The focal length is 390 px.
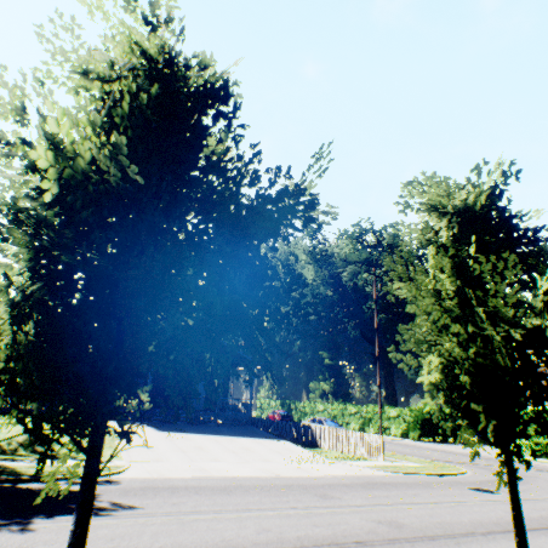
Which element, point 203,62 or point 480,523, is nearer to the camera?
point 203,62

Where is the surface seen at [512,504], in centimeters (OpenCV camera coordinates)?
(353, 339, 620)

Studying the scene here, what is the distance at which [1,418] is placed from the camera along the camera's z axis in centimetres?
2014

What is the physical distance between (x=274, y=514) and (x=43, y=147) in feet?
32.7

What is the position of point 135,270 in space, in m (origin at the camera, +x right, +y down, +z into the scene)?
(-1.11, -0.04, 3.08)

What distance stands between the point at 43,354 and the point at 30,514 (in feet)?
23.2

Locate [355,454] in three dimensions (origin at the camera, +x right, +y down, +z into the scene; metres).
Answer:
(4.62, 10.08, 23.24)

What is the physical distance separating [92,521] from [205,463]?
869 cm

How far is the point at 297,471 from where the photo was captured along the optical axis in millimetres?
16317

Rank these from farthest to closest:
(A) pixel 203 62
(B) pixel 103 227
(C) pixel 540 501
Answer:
(C) pixel 540 501, (A) pixel 203 62, (B) pixel 103 227

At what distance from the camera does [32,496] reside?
999cm

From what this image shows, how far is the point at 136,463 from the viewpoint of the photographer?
15.2m

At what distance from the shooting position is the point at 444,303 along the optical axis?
22.2ft

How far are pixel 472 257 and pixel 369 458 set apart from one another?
60.8 feet

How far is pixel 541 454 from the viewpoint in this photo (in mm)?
30621

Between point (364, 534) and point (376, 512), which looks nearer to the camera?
point (364, 534)

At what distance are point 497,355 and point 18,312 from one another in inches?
258

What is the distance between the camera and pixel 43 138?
13.0 ft

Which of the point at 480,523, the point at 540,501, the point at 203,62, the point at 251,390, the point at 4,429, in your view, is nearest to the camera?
the point at 203,62

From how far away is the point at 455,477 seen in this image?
1827 centimetres

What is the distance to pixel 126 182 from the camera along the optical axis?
12.4 feet

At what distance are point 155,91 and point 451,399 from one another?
646 cm
